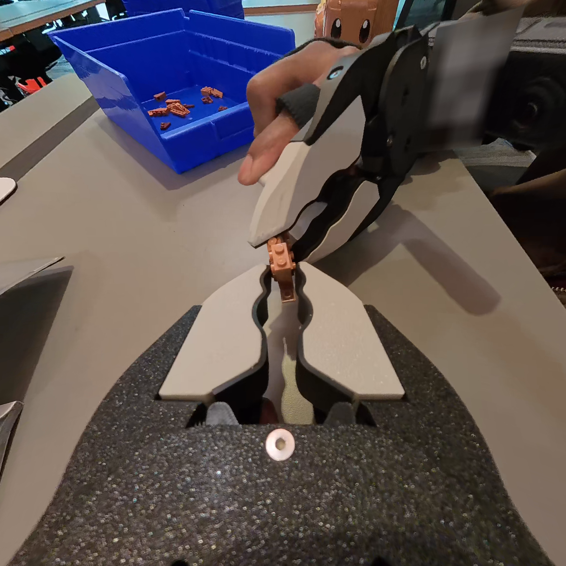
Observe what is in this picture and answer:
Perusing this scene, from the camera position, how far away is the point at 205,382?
0.07 m

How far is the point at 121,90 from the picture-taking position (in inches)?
9.52

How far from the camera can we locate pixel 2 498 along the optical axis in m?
0.13

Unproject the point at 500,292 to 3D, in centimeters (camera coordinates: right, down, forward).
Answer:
(17.5, 0.8, 19.1)

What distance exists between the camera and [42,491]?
13.1 centimetres

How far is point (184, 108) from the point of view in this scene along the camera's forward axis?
399 mm

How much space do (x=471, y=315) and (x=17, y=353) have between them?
0.34m

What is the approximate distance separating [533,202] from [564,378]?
194mm

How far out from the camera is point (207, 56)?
414 mm

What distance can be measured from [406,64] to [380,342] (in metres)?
0.15

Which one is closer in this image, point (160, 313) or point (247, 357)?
point (247, 357)

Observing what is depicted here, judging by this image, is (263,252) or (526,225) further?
(526,225)

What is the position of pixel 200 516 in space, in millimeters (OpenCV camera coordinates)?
(-14, 40, 41)

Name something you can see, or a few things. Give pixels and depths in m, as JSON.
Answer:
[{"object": "grey table", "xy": [122, 245], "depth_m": 0.237}, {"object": "blue bin", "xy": [101, 70], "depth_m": 0.250}, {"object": "small brown lego assembly", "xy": [280, 258], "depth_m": 0.117}]

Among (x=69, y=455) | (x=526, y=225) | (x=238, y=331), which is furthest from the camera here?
(x=526, y=225)

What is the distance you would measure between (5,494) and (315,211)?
0.26m

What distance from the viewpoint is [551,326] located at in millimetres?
173

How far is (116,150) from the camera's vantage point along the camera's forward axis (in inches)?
13.69
